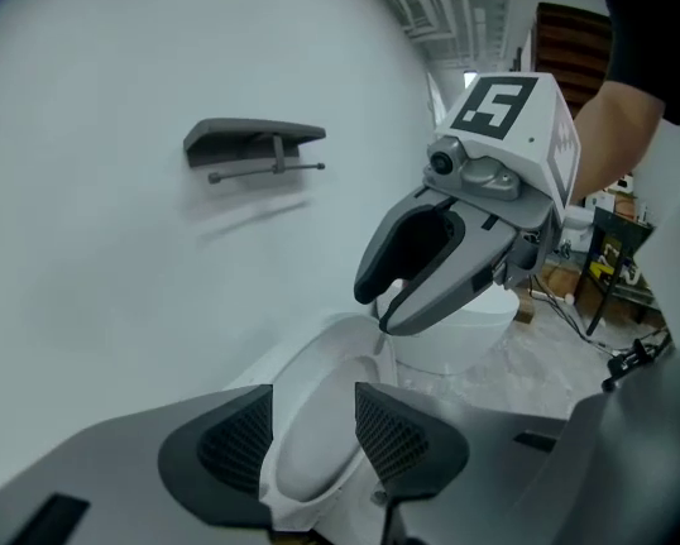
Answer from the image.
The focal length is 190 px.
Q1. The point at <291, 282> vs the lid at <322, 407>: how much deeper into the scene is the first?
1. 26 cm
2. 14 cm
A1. 1

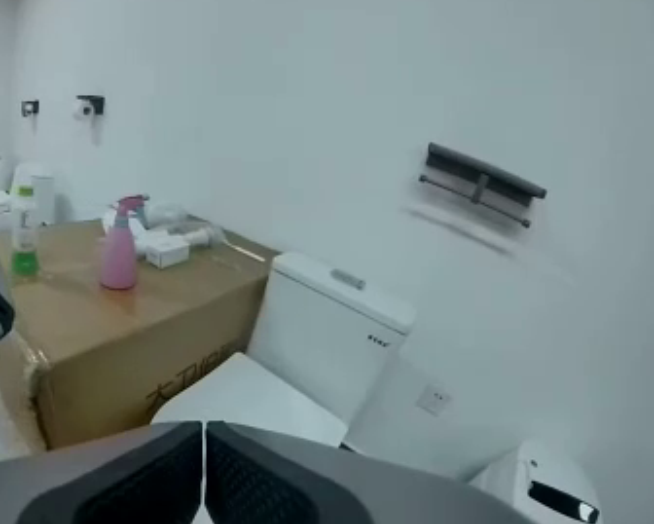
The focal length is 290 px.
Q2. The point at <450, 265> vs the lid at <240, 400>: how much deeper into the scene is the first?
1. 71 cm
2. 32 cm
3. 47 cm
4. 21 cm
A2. 4

